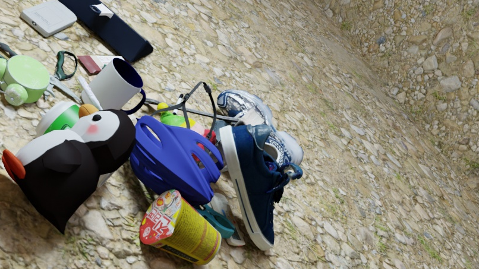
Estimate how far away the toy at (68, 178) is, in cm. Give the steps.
Opposite edges: (125, 111), (34, 207)
Real size across the line of sight ≈ 19.3 cm
Size in pixels = √((125 − 34)² + (207 − 111)²) = 132 px
Focal length ≈ 550 px
Distance from the camera = focal length × real size ÷ size in pixels = 550 × 19.3 ÷ 132 = 80.4 cm
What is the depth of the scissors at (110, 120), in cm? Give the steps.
Opposite edges: (79, 77), (115, 169)
Real size across the line of sight ≈ 17.7 cm
Size in pixels = √((115 − 79)² + (169 − 77)²) = 99 px
Distance from the camera = focal length × real size ÷ size in pixels = 550 × 17.7 ÷ 99 = 98.3 cm
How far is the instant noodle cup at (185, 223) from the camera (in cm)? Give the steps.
Opposite edges: (146, 211), (221, 241)
Real size across the line of sight ≈ 13.5 cm
Size in pixels = √((221 − 146)² + (241 − 211)²) = 81 px
Distance from the camera = focal length × real size ÷ size in pixels = 550 × 13.5 ÷ 81 = 91.7 cm
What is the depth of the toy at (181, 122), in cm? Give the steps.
Opposite edges: (159, 103), (198, 164)
Real size across the line of sight ≈ 15.6 cm
Size in pixels = √((198 − 159)² + (164 − 103)²) = 72 px
Distance from the camera = focal length × real size ÷ size in pixels = 550 × 15.6 ÷ 72 = 119.2 cm
